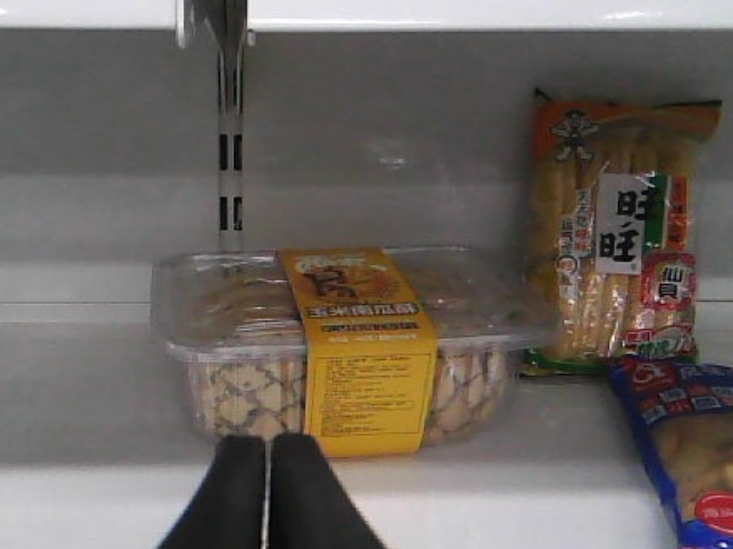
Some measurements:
From the fingertips, how far forward (along the gripper axis) is the yellow label?
a) 52.3 inches b) 12.3 inches c) 25.3 inches d) 5.9 inches
b
quick check: the yellow label left or right of the tool tip
a) right b) left
a
